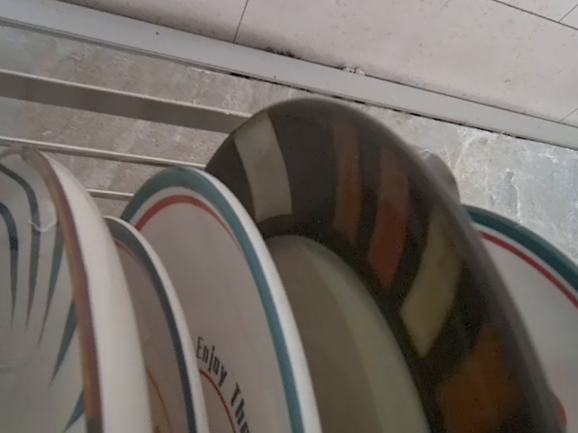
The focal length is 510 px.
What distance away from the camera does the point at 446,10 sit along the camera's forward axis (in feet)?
1.19

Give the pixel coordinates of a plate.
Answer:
[226,288]

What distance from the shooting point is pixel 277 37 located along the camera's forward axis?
1.247 feet

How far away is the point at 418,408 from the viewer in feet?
0.30

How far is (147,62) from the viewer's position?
33.4cm

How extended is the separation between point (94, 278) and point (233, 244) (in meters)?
0.03

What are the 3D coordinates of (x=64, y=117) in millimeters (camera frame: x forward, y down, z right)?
(298, -50, -127)

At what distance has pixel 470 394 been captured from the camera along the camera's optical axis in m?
0.08

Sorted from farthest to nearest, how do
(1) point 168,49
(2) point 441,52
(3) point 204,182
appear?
1. (2) point 441,52
2. (1) point 168,49
3. (3) point 204,182

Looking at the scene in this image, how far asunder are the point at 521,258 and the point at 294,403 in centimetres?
9.6

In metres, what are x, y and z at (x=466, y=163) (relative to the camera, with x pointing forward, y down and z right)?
(0.396, -0.035, 0.136)

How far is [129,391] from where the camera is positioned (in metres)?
0.08

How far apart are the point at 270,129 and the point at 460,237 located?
0.08 meters

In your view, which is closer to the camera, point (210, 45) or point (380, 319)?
point (380, 319)

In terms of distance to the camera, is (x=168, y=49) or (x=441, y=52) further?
(x=441, y=52)

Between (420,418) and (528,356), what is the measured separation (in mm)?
31

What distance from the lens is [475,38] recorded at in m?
0.39

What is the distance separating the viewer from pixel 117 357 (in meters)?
0.08
